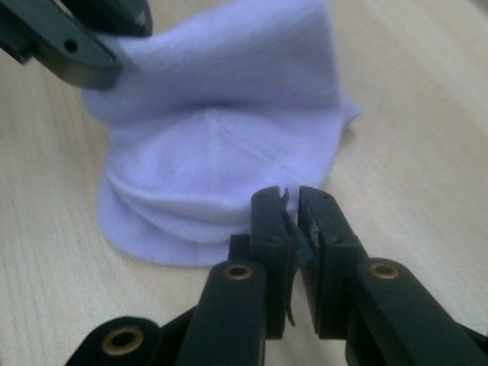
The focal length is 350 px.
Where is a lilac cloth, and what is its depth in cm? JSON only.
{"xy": [226, 111], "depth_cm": 11.7}
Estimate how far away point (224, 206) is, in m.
0.10
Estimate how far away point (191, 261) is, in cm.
11.6
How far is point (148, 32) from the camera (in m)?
0.09
